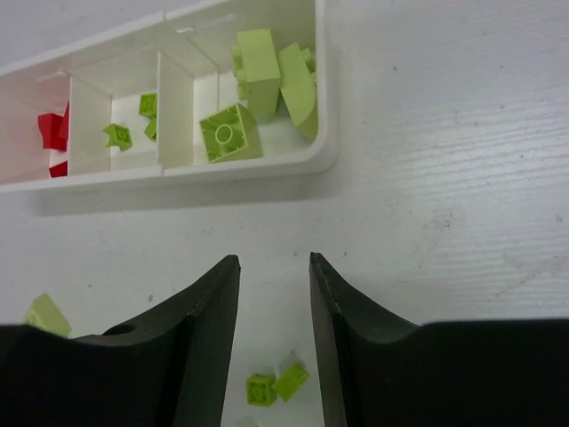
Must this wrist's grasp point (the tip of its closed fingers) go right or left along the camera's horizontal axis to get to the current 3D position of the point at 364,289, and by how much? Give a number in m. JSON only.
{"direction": "right", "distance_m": 0.053}

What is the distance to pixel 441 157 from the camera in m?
0.201

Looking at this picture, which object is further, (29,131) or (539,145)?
(29,131)

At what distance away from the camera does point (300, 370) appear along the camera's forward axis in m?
0.221

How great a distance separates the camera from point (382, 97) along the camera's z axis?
0.215 metres

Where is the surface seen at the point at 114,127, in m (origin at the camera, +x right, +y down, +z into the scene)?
(-0.135, -0.069, 0.274)

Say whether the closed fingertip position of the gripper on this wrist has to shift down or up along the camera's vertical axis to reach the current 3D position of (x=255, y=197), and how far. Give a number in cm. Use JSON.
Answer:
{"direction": "up", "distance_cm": 3.2}

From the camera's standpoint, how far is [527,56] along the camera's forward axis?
186mm

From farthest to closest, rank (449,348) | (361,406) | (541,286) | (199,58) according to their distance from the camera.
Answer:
(199,58)
(541,286)
(361,406)
(449,348)

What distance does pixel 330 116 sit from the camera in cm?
18.0

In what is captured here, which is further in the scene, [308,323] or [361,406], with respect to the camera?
[308,323]

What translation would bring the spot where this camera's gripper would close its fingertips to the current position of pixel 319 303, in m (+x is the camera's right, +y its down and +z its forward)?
(0.015, 0.007, -0.045)

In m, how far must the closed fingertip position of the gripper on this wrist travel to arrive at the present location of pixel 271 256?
0.090

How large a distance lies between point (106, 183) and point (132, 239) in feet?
0.246

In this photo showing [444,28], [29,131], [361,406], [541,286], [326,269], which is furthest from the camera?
[29,131]

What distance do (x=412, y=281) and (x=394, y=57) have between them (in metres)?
0.136

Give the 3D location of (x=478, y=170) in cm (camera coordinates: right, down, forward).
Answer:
(10.6, -2.5, 19.3)

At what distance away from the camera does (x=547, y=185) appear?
0.180 meters

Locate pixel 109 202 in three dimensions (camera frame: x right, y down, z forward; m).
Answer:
(-0.152, -0.012, 0.301)

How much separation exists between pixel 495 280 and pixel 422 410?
7.07 inches

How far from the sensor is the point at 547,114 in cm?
18.2

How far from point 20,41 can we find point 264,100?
324mm

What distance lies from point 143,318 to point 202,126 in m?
0.177

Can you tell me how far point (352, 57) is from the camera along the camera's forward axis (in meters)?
0.224

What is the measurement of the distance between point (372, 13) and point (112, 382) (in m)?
0.242

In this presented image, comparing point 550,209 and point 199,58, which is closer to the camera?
point 550,209

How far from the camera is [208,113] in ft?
0.854
